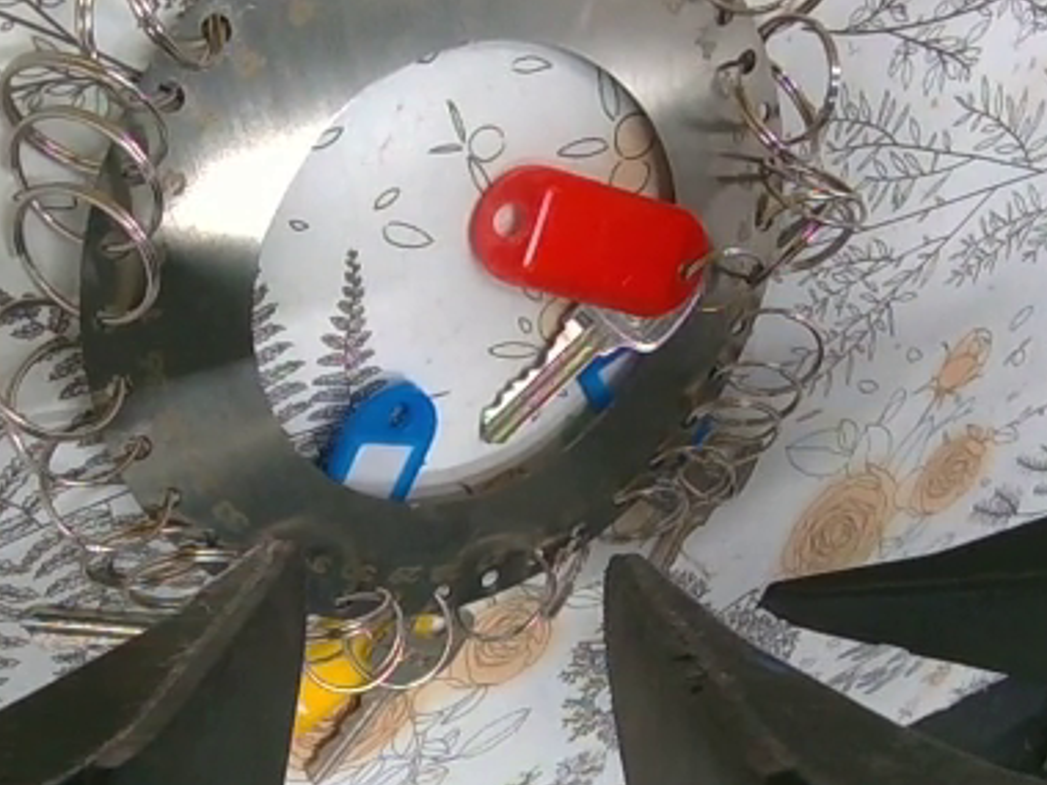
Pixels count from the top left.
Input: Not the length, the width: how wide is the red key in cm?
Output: approximately 2.1 cm
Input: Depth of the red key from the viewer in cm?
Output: approximately 19.5 cm
